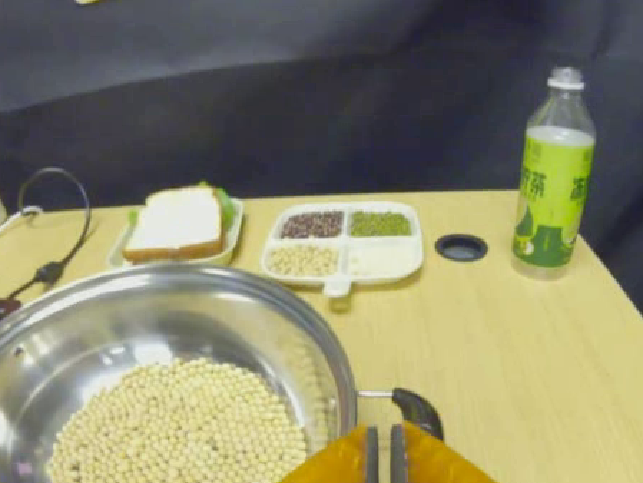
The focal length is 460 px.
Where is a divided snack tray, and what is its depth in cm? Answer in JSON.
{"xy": [377, 260], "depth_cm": 44.8}
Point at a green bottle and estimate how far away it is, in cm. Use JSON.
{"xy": [562, 131], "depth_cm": 35.3}
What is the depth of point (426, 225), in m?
0.525
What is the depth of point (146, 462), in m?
0.226
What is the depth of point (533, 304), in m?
0.385
